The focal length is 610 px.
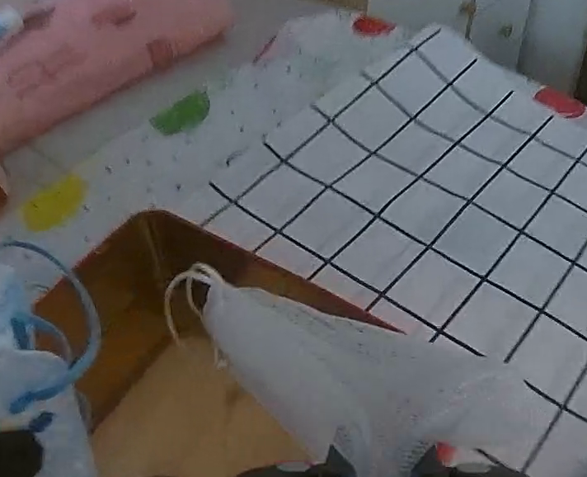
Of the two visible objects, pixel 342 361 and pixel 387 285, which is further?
pixel 387 285

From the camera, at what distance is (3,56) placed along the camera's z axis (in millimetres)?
541

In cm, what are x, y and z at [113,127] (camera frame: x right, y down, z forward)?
(-13.9, -8.6, 45.3)

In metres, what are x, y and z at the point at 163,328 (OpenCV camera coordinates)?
(-0.070, 0.047, 0.322)

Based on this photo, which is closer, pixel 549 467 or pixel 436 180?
pixel 549 467

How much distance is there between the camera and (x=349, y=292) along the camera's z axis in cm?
33.7

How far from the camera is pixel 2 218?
394 millimetres

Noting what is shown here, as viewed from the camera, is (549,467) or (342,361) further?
(549,467)

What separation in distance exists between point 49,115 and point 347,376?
1.312ft

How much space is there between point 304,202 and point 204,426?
0.516 ft

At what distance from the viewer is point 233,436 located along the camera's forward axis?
0.936ft

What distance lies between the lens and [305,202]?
386mm

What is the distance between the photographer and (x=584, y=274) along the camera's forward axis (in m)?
0.338

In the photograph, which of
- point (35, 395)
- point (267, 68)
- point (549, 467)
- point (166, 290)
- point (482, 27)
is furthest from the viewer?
point (482, 27)

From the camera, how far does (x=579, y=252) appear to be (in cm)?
35.0

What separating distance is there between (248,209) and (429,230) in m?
0.112

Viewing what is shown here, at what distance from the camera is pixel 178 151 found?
1.404 feet

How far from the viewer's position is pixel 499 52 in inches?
39.05

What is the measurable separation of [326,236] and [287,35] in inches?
8.79

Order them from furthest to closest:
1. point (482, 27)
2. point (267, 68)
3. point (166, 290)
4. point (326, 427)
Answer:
point (482, 27) > point (267, 68) > point (166, 290) > point (326, 427)

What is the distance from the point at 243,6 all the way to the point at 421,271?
0.367 meters

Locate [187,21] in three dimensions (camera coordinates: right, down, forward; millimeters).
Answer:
(-96, -189, 510)

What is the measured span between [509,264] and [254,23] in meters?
0.345
